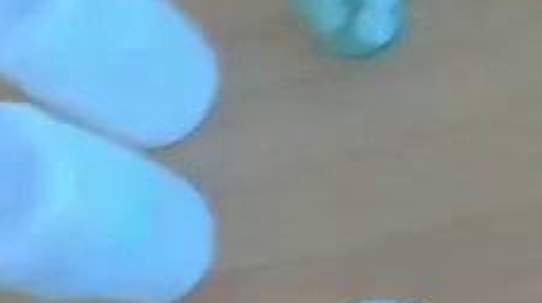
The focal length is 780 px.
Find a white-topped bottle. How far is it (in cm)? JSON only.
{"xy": [56, 220], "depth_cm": 12.5}
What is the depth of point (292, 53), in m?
0.18
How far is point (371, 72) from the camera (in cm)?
17.7
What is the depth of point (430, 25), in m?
0.17
